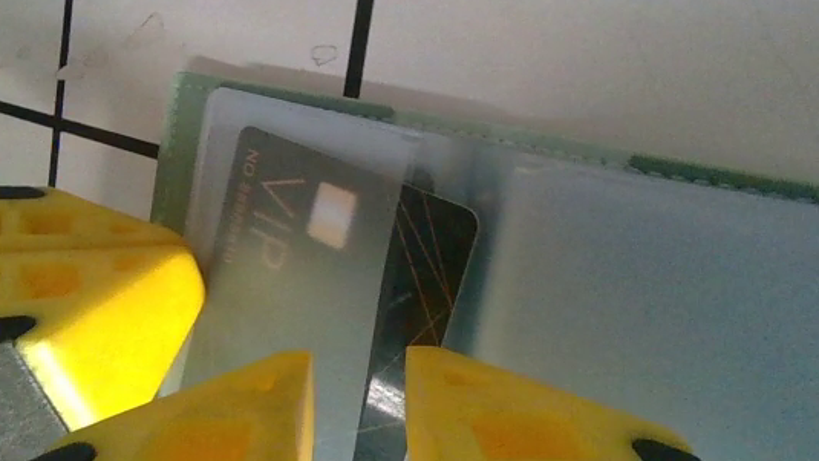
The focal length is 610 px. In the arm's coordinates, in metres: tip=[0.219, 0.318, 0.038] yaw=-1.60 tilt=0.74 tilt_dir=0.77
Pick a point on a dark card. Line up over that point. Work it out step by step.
Dark card: at (433, 244)
Spot straight below the gripper: (405, 355)
Gap right in the picture ~ 0.005 m
Gap up in the picture ~ 0.020 m
Picture right, in the arm's axes = (cos(yaw), sin(yaw)) = (cos(-1.60), sin(-1.60)) = (-0.029, -1.000)
Picture up, in the arm's axes = (-sin(yaw), cos(yaw)) = (1.000, -0.029)
Move = gap right * picture right + gap up * picture up = 0.005 * (-0.029, -1.000) + 0.020 * (1.000, -0.029) = (0.020, -0.006) m
Goal = tip + move = (0.219, 0.318) + (0.020, -0.006) = (0.239, 0.312) m
Distance to move = sqrt(0.020**2 + (-0.006)**2) = 0.021 m
Lined up already (within 0.02 m)? 0.021 >= 0.02, so no
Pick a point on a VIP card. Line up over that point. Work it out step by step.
VIP card: at (291, 205)
Spot straight below the gripper: (405, 355)
Gap right in the picture ~ -0.024 m
Gap up in the picture ~ 0.026 m
Picture right, in the arm's axes = (cos(yaw), sin(yaw)) = (cos(-1.60), sin(-1.60)) = (-0.029, -1.000)
Picture up, in the arm's axes = (-sin(yaw), cos(yaw)) = (1.000, -0.029)
Move = gap right * picture right + gap up * picture up = -0.024 * (-0.029, -1.000) + 0.026 * (1.000, -0.029) = (0.027, 0.023) m
Goal = tip + move = (0.219, 0.318) + (0.027, 0.023) = (0.246, 0.341) m
Distance to move = sqrt(0.027**2 + 0.023**2) = 0.035 m
Lined up already (within 0.02 m)? 0.035 >= 0.02, so no
